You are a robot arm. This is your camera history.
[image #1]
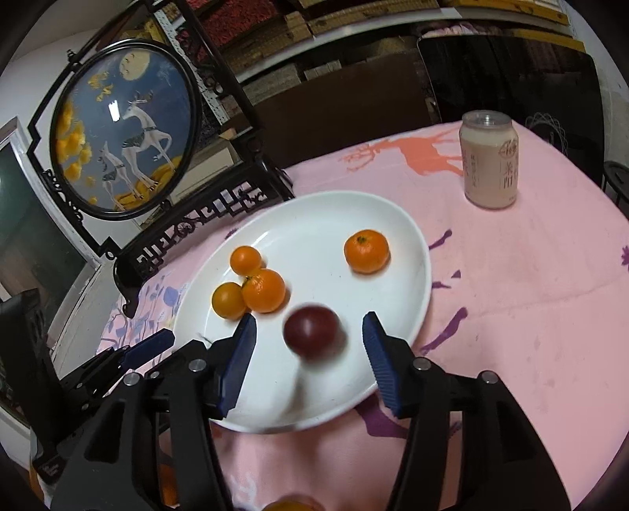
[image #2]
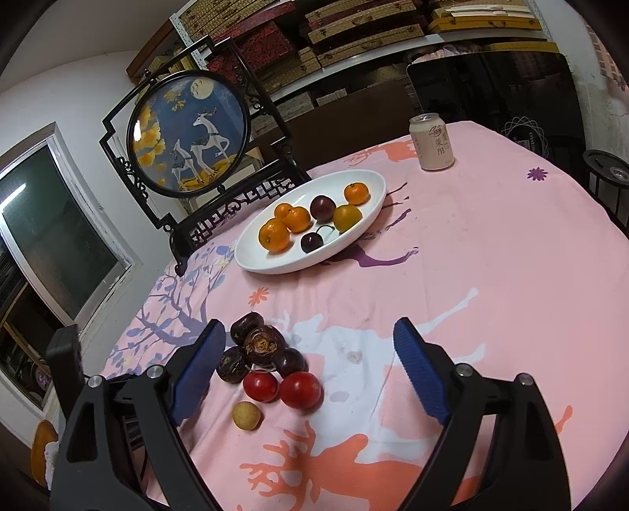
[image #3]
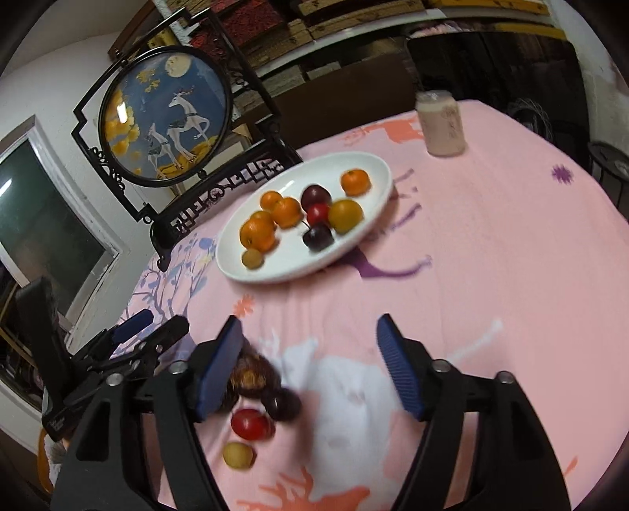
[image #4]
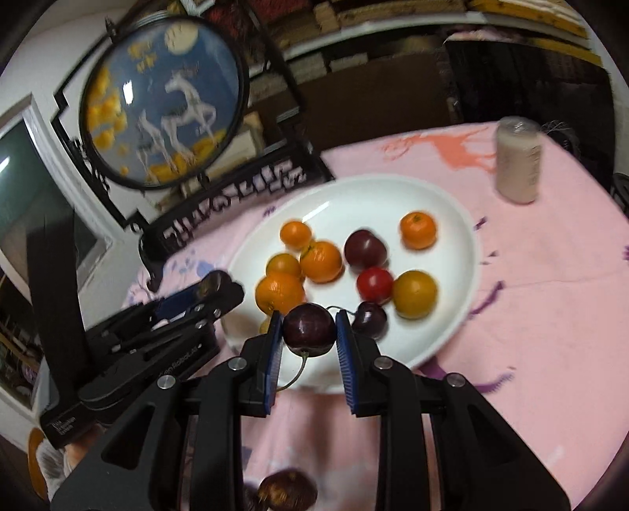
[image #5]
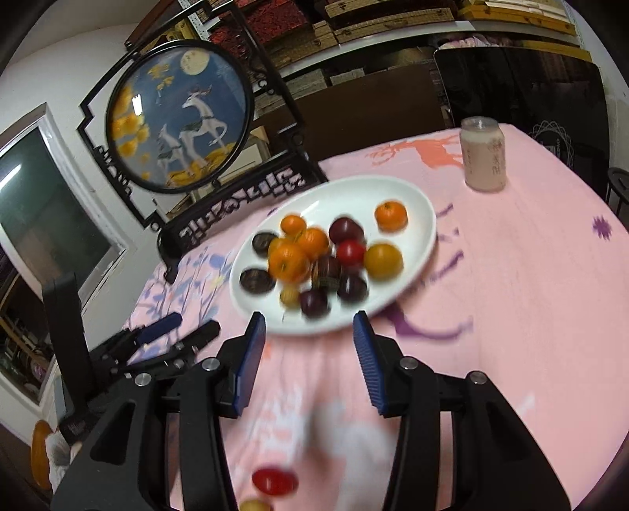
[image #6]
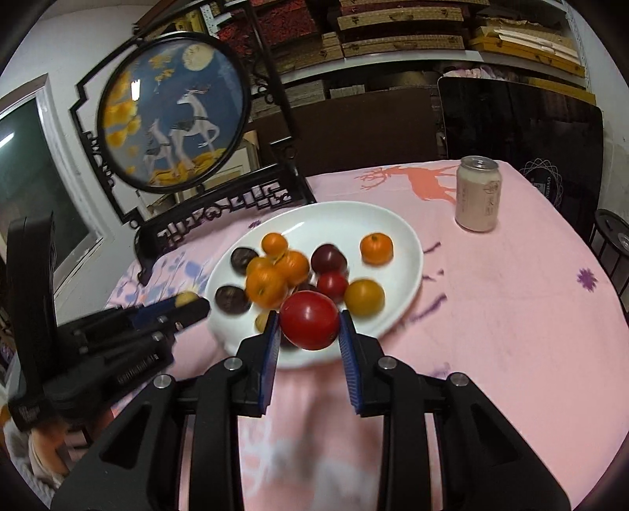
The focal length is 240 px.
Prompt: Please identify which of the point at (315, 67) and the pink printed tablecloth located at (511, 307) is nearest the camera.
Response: the pink printed tablecloth located at (511, 307)

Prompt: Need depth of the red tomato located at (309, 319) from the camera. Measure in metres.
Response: 0.109 metres

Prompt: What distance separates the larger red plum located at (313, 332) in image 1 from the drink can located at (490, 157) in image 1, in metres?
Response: 0.212 metres

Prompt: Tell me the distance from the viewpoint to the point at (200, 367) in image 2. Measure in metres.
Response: 0.079 metres

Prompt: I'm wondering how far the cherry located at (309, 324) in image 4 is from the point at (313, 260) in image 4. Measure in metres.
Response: 0.116 metres

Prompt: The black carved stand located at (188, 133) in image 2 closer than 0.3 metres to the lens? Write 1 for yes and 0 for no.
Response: 0

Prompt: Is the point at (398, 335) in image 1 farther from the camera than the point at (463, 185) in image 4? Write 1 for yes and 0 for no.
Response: 0

